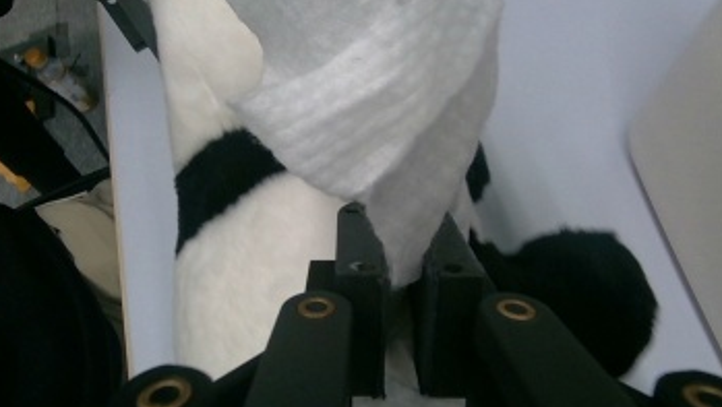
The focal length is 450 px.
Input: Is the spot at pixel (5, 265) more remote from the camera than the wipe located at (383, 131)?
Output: yes
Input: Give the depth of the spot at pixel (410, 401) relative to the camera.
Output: 9.0cm
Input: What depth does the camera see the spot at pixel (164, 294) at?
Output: 26.2cm
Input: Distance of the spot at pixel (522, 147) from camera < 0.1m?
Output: no
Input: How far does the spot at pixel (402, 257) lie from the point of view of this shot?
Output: 8.8cm
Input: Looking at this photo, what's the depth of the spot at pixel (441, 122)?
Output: 8.8cm
